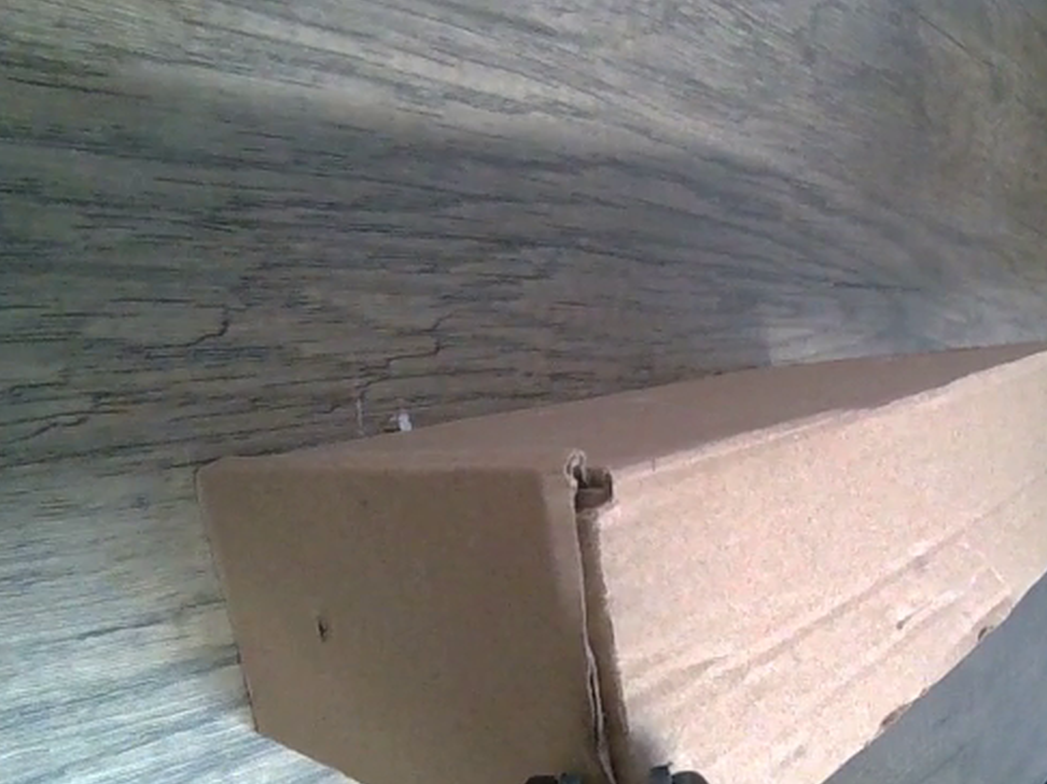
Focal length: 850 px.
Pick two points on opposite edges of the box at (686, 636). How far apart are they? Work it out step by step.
Real size ≈ 16.0 cm
Edge pixels: (255, 710), (1036, 577)
Size in the image = √((1036 − 255)² + (710 − 577)²) = 792 px
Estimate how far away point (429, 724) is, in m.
0.110
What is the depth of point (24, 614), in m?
0.127
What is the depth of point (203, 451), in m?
0.145
